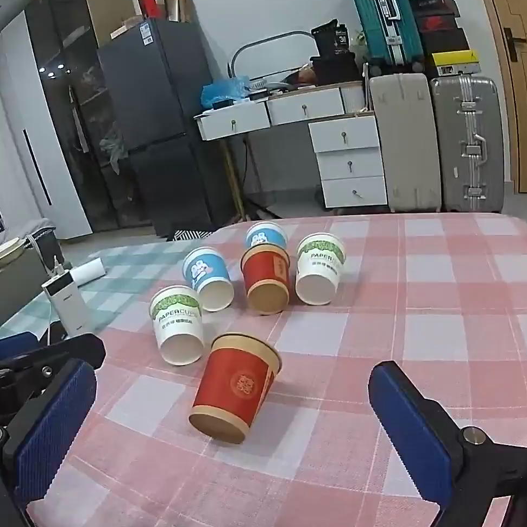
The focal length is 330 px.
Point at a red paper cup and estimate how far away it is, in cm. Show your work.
Position in the image: (242, 368)
Edges: (202, 377), (264, 398)
Size in pixels = sqrt((264 - 202)^2 + (398 - 377)^2) = 65 px
Physical size ≈ 5.3 cm
Depth = focal length * physical size / size in pixels = 330 * 5.3 / 65 = 26.9 cm
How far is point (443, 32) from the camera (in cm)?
107.9
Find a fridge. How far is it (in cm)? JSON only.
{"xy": [155, 67], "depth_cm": 169.6}
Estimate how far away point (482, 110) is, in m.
1.085
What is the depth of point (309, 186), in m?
2.248
